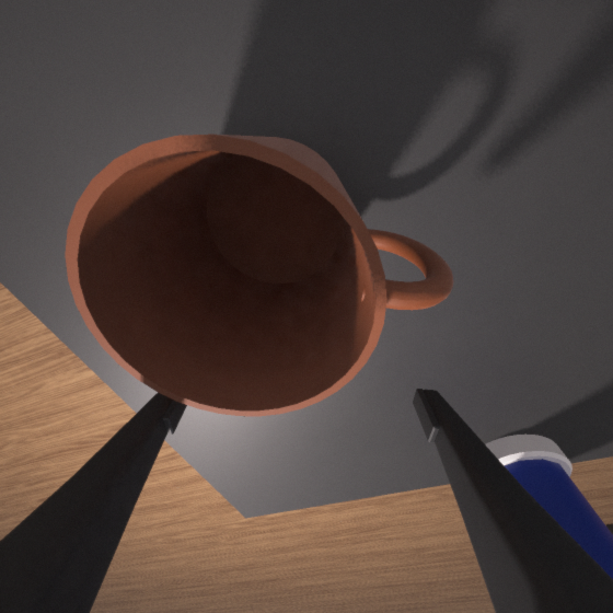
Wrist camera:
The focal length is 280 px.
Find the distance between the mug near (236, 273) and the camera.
18.5 cm from the camera.
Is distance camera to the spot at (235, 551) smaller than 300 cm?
yes
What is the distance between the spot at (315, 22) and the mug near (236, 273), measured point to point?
Around 13.2 cm.
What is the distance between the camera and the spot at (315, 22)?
Somewhere near 13.0 cm.
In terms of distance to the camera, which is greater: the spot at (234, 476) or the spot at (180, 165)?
The spot at (234, 476) is the farther one.
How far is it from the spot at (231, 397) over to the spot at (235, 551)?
approx 253.5 cm
